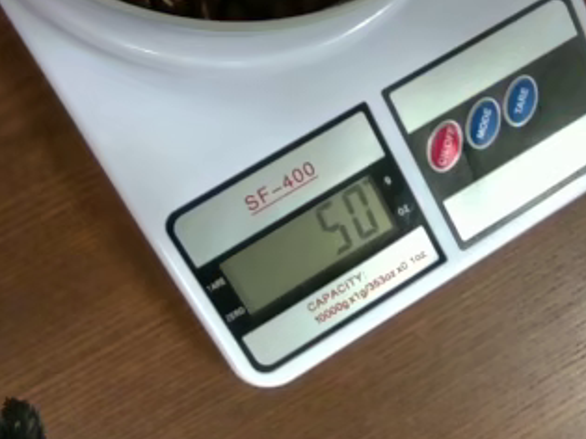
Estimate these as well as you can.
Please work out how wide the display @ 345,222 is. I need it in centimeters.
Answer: Roughly 1.7 cm.
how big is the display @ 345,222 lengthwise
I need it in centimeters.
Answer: Best guess, 5.1 cm.
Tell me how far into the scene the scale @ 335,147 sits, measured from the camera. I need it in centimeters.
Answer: The camera is 17.7 cm from the scale @ 335,147.
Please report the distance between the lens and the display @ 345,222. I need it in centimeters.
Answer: It's about 18.1 cm away.
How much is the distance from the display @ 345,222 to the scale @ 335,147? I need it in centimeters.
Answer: The distance is about 2.2 cm.
